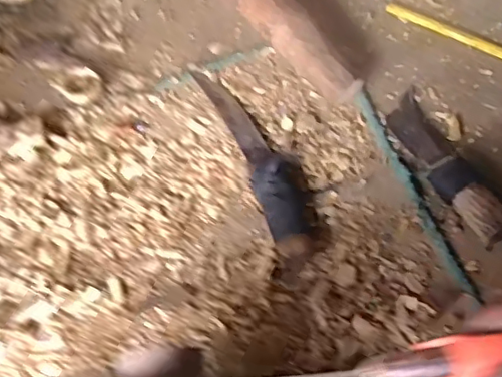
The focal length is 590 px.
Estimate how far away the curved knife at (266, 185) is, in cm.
71.0
